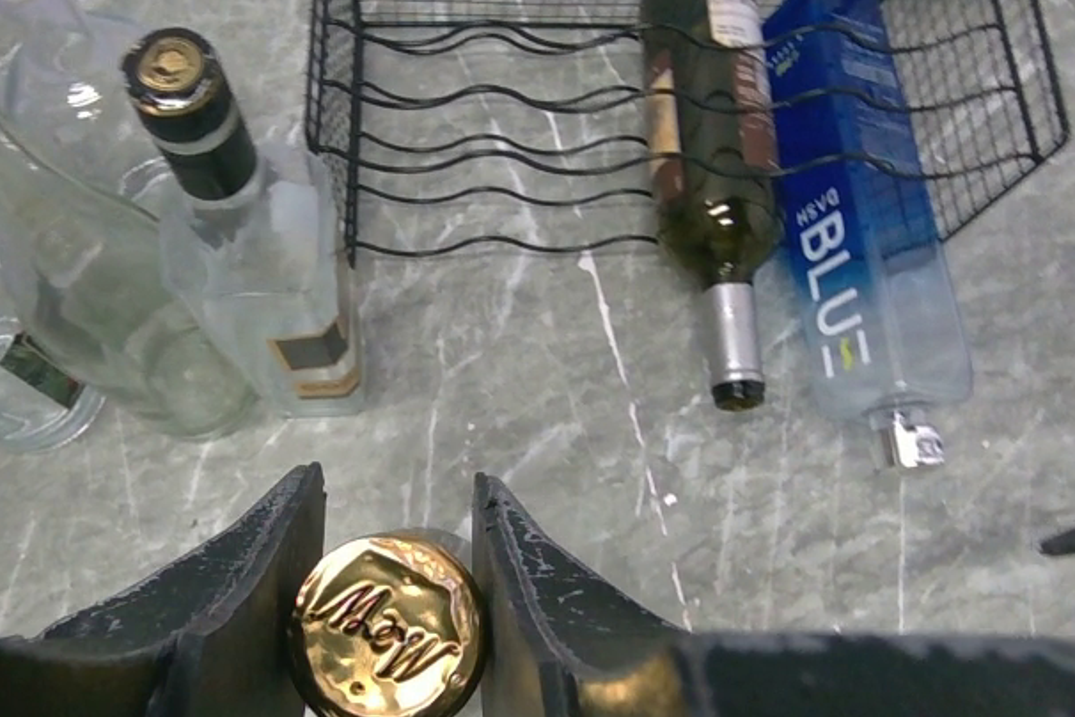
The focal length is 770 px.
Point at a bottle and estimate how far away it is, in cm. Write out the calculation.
Position in the image: (251, 251)
Edges: (161, 239), (334, 206)
Span in pixels = √((334 − 161)² + (239 − 206)²) = 176 px
Physical span ≈ 7.2 cm
Depth = focal length × physical span / span in pixels = 770 × 7.2 / 176 = 31.5 cm
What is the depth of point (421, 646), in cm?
10.6
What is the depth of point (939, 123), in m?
0.54
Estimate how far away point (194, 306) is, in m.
0.31
